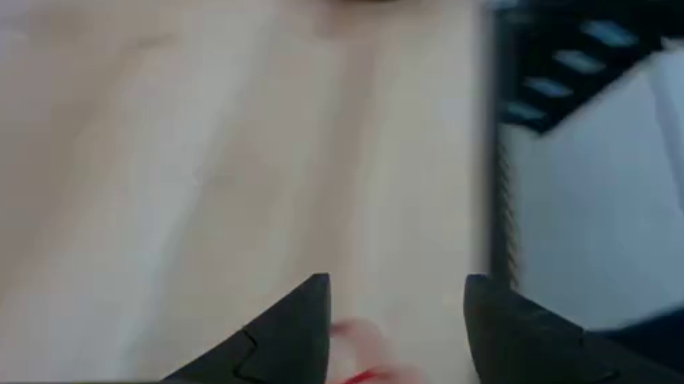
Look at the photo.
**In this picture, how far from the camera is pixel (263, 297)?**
7.0 inches

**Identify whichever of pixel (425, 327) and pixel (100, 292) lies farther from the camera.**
pixel (425, 327)

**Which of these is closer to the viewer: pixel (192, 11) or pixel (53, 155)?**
pixel (53, 155)

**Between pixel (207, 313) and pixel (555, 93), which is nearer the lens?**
pixel (207, 313)

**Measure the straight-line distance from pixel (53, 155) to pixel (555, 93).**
19.1 inches

